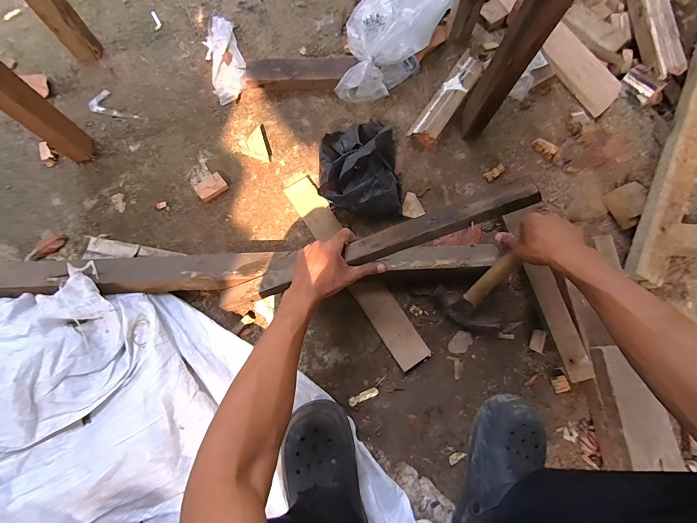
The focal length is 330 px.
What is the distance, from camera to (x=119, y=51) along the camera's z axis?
0.794m

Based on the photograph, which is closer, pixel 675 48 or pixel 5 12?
pixel 675 48

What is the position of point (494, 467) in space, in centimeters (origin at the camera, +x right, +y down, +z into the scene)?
(23.1, 32.6, 51.7)

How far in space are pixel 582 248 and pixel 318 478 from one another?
478 mm

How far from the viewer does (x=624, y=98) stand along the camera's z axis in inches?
30.43

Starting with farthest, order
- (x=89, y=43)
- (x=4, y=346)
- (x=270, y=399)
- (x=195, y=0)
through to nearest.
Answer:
(x=195, y=0)
(x=89, y=43)
(x=4, y=346)
(x=270, y=399)

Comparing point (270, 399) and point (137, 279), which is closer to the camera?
point (270, 399)

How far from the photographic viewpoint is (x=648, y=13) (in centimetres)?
75.1

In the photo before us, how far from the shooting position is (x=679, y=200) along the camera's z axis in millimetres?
642

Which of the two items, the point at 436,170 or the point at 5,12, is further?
the point at 5,12

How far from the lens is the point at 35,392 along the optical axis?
0.476 meters

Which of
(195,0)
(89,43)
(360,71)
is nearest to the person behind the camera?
(360,71)

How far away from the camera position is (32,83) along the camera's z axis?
722 millimetres

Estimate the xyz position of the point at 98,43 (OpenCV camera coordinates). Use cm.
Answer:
(-59.7, -52.1, 78.1)

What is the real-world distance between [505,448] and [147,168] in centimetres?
87.1

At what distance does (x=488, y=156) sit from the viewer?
72.6 cm

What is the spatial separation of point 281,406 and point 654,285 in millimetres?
714

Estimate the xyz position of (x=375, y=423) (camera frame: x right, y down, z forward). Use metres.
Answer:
(0.049, 0.293, 0.592)

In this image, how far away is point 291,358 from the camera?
0.378 metres

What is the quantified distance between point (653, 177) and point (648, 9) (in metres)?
0.407

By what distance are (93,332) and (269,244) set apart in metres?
0.328

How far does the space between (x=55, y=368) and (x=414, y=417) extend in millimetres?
583

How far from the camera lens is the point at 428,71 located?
78.9 centimetres
